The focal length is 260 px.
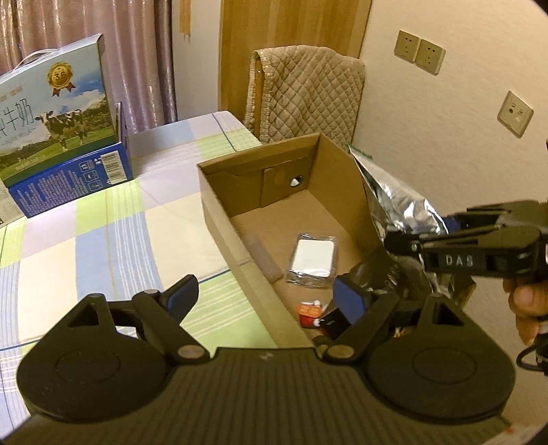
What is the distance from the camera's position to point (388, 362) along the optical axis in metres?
0.05

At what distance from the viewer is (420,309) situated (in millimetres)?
79

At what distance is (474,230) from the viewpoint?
0.447 ft

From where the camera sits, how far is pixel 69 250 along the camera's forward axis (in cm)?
34.8

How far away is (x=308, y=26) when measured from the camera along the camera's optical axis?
0.58 meters

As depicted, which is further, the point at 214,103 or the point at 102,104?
the point at 214,103

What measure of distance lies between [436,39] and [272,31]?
18.34 inches

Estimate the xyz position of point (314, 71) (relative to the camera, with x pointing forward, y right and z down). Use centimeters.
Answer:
(65.3, 14.0, -42.7)

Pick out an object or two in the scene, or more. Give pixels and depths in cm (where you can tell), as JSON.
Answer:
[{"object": "blue box", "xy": [72, 178], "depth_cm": 38.5}, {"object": "black box", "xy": [335, 323], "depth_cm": 25.6}, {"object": "pale cylinder", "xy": [264, 257], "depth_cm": 38.6}, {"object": "open cardboard box", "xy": [223, 219], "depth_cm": 28.3}, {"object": "milk carton case", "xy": [51, 110]}]

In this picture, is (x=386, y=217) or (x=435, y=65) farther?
(x=435, y=65)

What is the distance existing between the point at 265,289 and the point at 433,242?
149 mm

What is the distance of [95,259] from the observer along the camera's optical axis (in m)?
0.35

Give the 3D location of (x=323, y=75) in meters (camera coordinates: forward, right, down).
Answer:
(0.673, 0.171, -0.427)

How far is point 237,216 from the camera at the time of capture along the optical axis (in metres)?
0.43

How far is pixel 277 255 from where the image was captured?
392mm

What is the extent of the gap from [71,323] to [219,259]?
32.0 centimetres

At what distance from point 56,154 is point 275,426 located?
1.678 ft

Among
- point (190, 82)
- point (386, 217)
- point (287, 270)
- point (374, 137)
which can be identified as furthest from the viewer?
point (190, 82)
